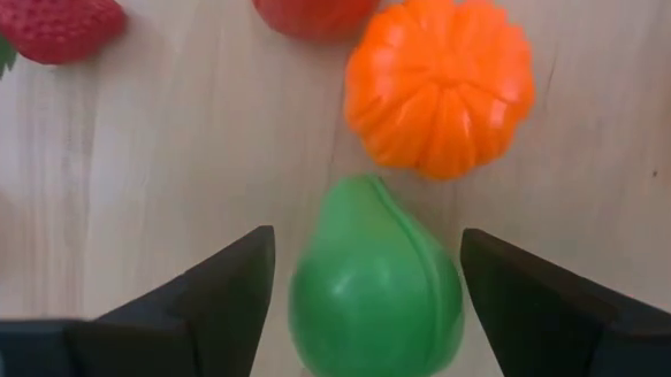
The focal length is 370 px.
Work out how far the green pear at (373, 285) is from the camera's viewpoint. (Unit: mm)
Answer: 91 millimeters
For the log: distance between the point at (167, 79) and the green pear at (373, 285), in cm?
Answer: 10.9 centimeters
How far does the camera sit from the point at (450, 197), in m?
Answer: 0.128 meters
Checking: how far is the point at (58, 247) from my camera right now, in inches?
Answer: 6.0 inches
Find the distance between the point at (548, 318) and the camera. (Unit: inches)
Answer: 2.8 inches
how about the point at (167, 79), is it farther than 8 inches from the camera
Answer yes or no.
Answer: no
